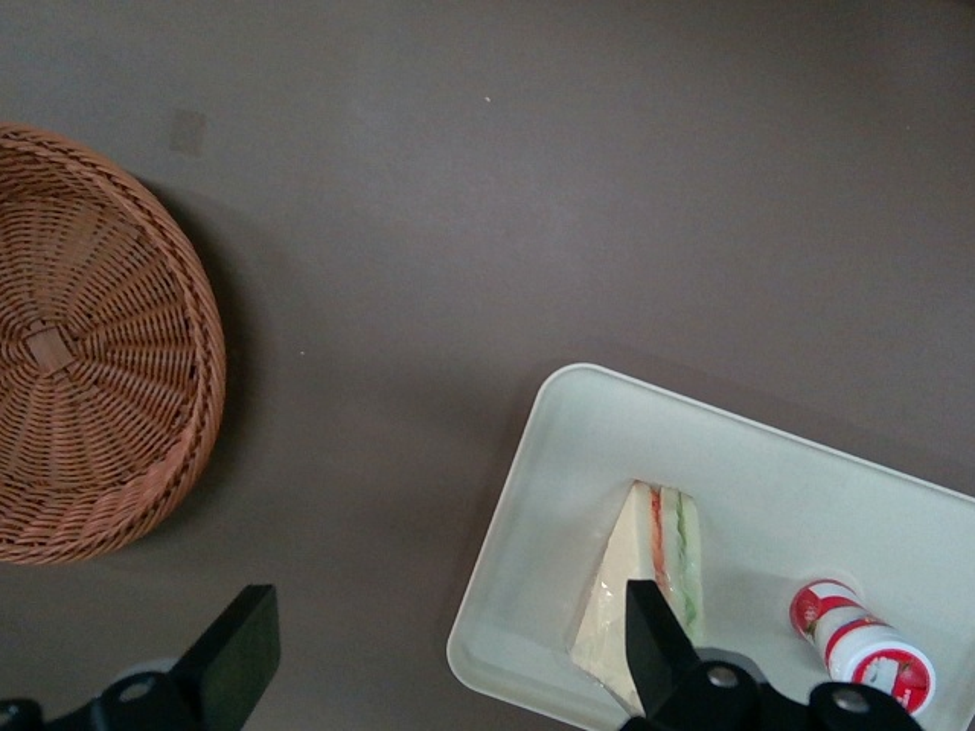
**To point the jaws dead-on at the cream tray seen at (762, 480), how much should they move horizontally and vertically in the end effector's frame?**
Go 8.2 in right and 2.6 in down.

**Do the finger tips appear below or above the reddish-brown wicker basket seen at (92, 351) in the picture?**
The finger tips appear below the reddish-brown wicker basket seen at (92, 351) in the picture.

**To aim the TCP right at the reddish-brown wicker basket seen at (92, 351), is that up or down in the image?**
In the picture, up.

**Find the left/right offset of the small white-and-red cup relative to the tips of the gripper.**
Something like 9.2 in right.

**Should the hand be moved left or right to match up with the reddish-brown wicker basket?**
Should be left.

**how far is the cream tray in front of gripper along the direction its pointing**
Still 9.8 in.

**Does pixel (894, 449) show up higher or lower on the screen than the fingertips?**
In the photo, pixel (894, 449) appears higher than the fingertips.

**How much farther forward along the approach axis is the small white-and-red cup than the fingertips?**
Roughly 6.6 in ahead of the tips.

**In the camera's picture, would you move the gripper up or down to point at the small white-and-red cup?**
The gripper should go down.

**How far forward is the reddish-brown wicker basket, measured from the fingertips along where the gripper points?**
10.6 in from the fingertips.

